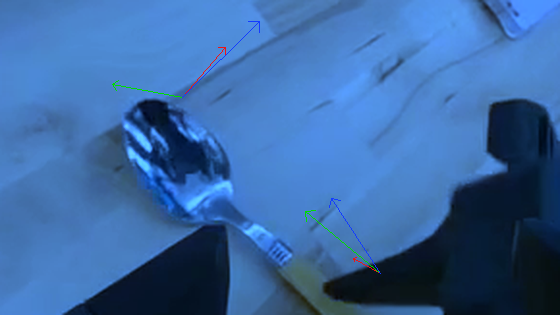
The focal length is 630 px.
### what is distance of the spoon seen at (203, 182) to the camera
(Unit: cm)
29 centimeters.

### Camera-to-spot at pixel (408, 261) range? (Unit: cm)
26 centimeters.

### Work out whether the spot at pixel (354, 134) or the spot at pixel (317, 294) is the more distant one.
The spot at pixel (354, 134).

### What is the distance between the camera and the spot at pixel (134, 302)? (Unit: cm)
8 centimeters.

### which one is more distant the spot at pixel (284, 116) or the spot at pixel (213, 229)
The spot at pixel (284, 116).

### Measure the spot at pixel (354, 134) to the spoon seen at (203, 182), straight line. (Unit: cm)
10 centimeters.

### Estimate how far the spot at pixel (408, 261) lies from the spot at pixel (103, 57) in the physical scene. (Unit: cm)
17 centimeters.

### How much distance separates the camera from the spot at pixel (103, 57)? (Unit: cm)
30 centimeters.

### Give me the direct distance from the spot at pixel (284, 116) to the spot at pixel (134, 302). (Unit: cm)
26 centimeters.

